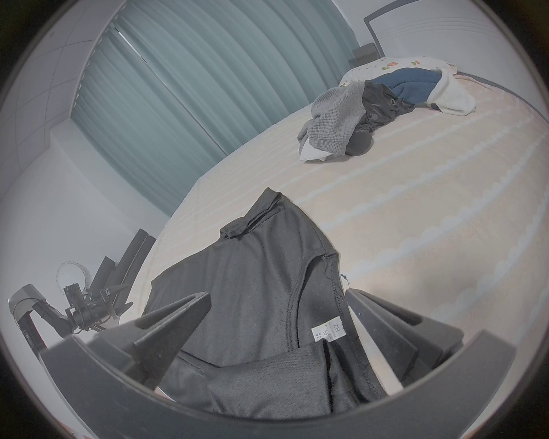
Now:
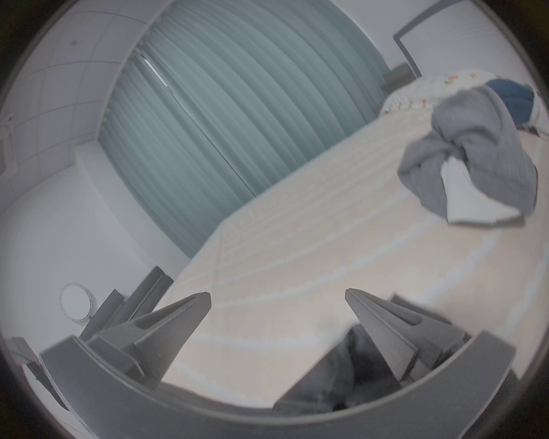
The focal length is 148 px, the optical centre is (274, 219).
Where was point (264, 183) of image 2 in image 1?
[235, 144]
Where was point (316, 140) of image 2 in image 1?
[282, 107]
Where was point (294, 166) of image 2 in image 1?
[262, 129]
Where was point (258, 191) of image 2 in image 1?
[230, 151]
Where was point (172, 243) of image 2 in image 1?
[153, 206]
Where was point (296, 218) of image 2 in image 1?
[247, 168]
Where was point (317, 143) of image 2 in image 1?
[283, 110]
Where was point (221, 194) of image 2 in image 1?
[197, 156]
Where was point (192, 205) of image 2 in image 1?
[170, 167]
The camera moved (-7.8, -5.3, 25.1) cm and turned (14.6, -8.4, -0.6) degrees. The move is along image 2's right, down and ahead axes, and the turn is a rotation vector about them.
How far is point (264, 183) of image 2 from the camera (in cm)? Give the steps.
Match in image 1: (235, 144)
Lens distortion: too large to triangulate
Depth by eye ≈ 135.3 cm
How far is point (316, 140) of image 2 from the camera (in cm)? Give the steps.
Match in image 1: (282, 107)
Lens distortion: too large to triangulate
Depth by eye ≈ 109.6 cm
